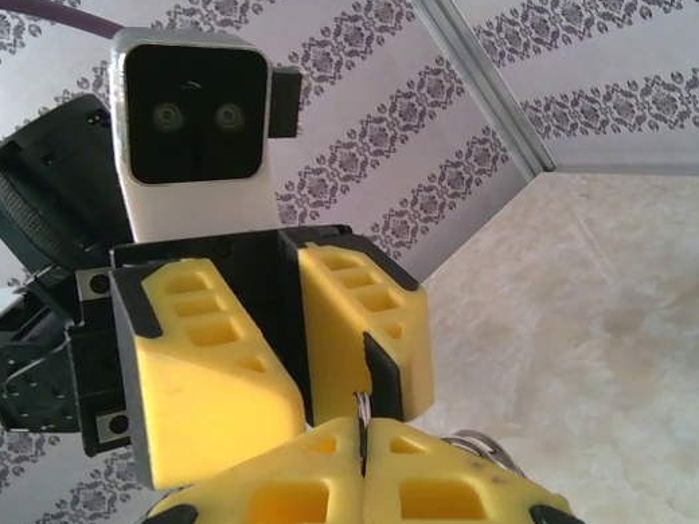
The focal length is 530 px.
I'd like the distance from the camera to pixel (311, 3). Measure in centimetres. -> 72.8 centimetres
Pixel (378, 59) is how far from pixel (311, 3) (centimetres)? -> 12.2 centimetres
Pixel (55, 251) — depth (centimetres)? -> 22.1 centimetres
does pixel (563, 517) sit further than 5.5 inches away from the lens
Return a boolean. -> false
